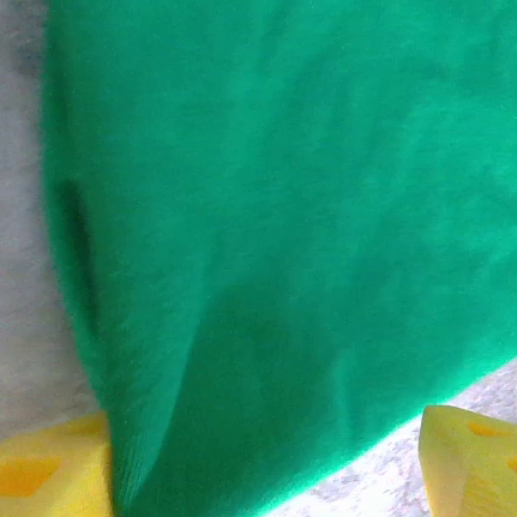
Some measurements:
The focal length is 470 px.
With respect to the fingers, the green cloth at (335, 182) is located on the right.
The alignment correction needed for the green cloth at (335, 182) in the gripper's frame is 0.011 meters right and 0.041 meters up.
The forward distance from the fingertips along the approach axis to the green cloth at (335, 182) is 0.034 meters.
